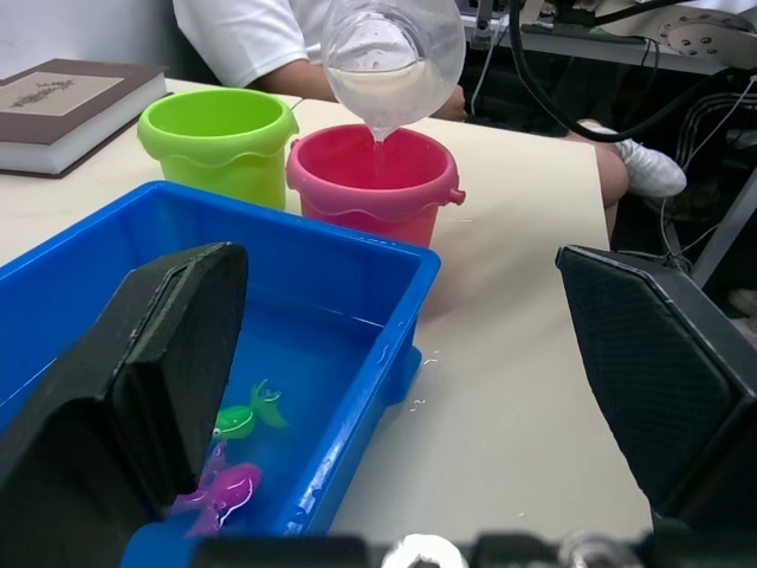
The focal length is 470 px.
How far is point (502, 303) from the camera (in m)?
0.332
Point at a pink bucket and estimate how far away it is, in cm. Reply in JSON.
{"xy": [332, 170], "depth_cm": 33.2}
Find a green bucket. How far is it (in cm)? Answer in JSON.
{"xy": [240, 154], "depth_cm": 31.5}
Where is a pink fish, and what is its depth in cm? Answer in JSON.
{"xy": [232, 488], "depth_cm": 19.4}
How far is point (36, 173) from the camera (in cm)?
45.2
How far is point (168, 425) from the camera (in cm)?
6.1
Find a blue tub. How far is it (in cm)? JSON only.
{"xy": [335, 295], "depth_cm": 27.0}
